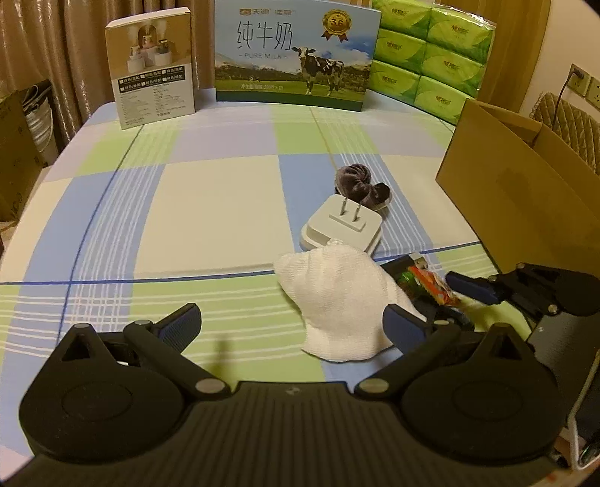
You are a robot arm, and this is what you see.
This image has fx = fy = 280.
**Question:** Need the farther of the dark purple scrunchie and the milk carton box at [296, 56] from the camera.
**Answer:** The milk carton box

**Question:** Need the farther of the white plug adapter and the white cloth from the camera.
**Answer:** The white plug adapter

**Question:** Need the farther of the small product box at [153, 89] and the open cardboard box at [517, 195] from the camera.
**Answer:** The small product box

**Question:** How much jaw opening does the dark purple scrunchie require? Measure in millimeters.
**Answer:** About 58 millimetres

